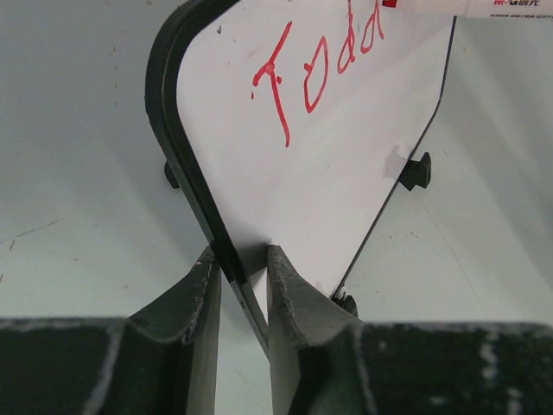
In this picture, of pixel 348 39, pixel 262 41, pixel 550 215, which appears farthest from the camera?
pixel 550 215

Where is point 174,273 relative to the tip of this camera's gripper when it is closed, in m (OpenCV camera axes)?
(-0.055, 0.024, 0.091)

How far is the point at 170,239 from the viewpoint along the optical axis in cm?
24.6

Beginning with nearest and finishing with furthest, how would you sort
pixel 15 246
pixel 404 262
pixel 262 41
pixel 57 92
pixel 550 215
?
pixel 262 41, pixel 15 246, pixel 57 92, pixel 404 262, pixel 550 215

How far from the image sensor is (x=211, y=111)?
0.313 ft

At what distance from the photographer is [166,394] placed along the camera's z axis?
0.160 ft

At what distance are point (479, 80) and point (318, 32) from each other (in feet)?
1.304

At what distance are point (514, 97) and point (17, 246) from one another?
535 millimetres

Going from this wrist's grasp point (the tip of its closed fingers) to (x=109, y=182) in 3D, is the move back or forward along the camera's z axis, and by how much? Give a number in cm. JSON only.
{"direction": "forward", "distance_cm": 9.2}

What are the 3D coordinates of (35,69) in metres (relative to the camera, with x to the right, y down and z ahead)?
(-0.166, -0.095, 0.243)

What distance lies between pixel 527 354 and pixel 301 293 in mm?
63

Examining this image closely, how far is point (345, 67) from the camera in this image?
6.22 inches

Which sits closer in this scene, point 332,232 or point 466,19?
point 332,232

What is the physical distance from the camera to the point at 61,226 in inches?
8.68

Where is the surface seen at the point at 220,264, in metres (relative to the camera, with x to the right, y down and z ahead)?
(-0.019, 0.019, 0.124)

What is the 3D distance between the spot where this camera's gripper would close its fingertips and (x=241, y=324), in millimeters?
116

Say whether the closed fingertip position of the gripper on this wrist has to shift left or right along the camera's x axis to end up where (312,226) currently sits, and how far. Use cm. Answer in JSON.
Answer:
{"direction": "right", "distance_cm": 2.9}

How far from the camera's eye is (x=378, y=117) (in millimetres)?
217

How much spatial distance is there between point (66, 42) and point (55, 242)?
148 mm

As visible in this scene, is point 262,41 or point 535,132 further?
point 535,132

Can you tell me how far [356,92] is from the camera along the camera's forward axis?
0.177 m

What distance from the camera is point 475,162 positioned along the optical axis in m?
0.400

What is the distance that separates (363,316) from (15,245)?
0.793 feet

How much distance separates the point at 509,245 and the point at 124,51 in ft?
1.290

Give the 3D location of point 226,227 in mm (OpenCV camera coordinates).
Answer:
(-16, 6, 117)

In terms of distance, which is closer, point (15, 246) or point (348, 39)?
point (348, 39)

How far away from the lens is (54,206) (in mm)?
222
